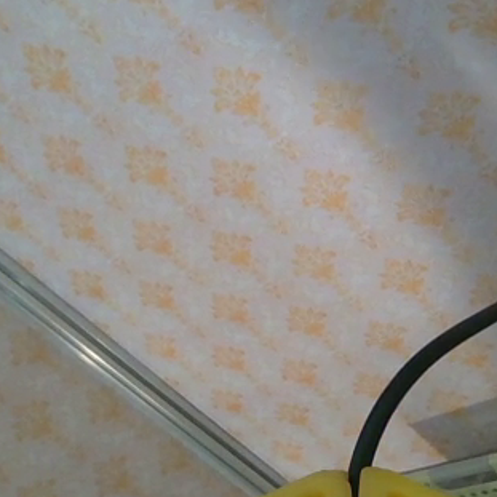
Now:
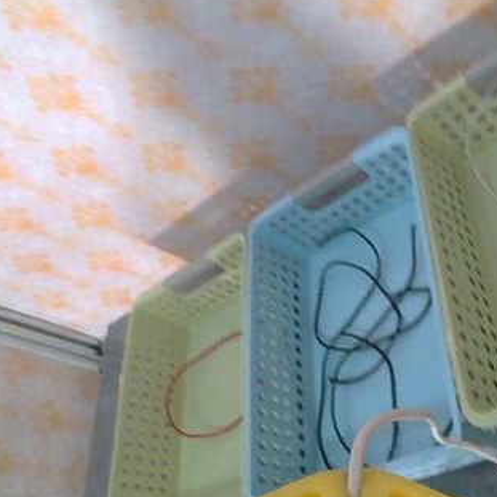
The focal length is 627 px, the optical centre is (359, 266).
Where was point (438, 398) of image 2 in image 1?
out of view
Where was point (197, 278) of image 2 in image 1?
[467, 479]
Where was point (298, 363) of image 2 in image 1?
out of view
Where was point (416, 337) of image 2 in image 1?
out of view
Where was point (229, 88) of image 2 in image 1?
out of view
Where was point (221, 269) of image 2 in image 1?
out of view
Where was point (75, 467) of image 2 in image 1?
out of view
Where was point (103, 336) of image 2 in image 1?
out of view
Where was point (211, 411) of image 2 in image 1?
out of view
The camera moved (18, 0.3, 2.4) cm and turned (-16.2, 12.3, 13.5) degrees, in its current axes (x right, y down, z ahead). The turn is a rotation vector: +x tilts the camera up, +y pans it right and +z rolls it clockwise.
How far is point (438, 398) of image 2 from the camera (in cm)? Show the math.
In image 1: out of view, so can't triangulate
Depth ≈ 52.1 cm
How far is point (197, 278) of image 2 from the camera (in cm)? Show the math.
In image 1: (467, 479)
Lens distortion: small
With the camera's turn undone = (467, 479) rotated by (16.2, -12.3, -13.5) degrees = (353, 280)
Parallax in x = 353 − 197 = 156 px
Pixels from centre = 353 − 359 = -6 px
Depth = (focal length × move right − pixels from centre × move ahead) ÷ parallax = (627 × 18 − (-6) × 2.4) ÷ 156 = (11286 − (-14.4)) ÷ 156 = 11300.4 ÷ 156 = 72.4 cm
